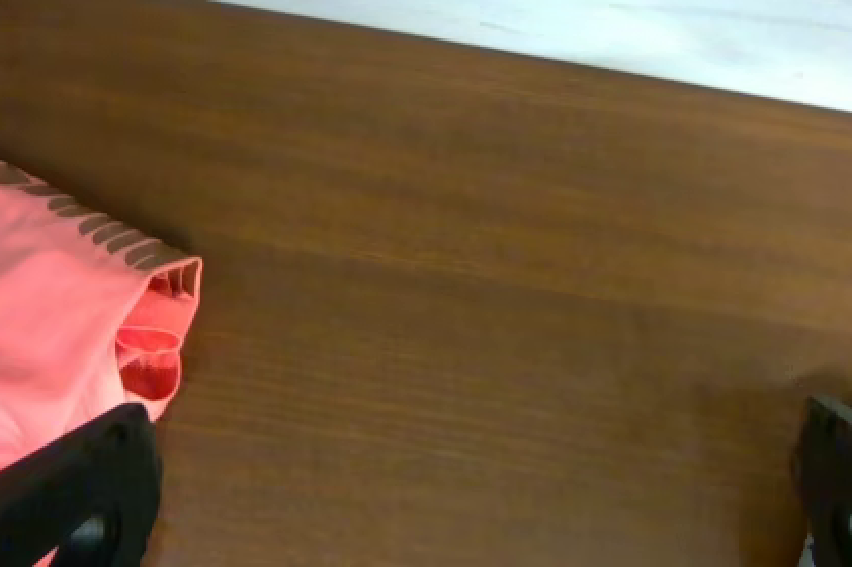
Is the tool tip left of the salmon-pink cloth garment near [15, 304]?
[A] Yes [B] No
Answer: B
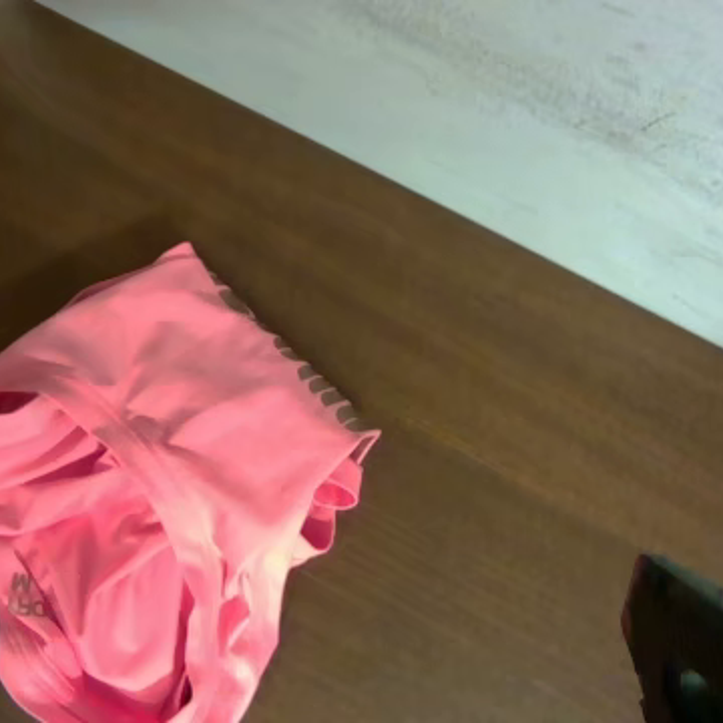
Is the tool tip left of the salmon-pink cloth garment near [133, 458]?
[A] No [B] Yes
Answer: A
